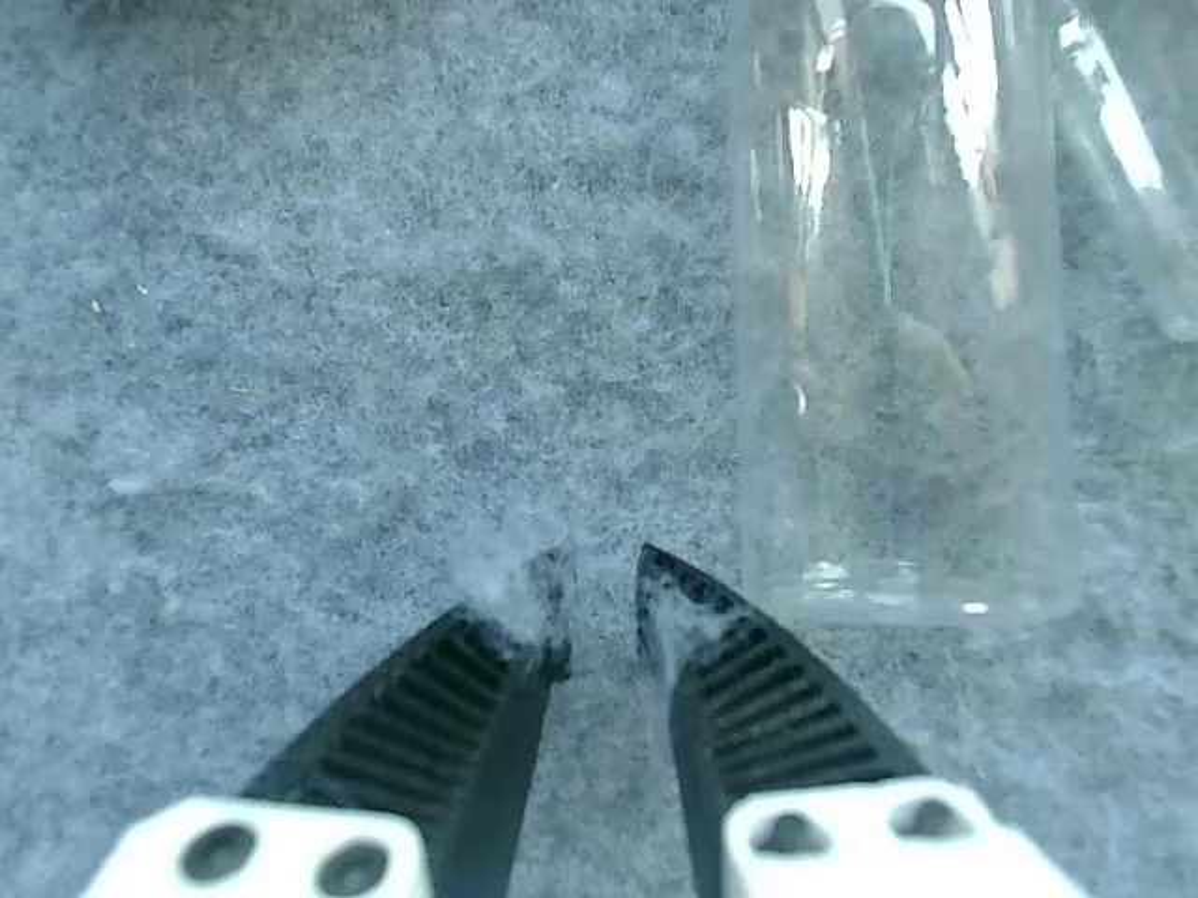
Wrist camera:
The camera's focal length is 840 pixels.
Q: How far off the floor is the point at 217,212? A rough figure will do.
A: 0 millimeters
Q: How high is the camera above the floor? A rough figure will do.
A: 135 millimeters
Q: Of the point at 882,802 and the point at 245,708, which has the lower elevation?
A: the point at 245,708
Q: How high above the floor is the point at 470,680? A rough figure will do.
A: 30 millimeters
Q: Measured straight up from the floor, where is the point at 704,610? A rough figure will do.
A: 24 millimeters
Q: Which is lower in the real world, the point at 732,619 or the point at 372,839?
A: the point at 732,619
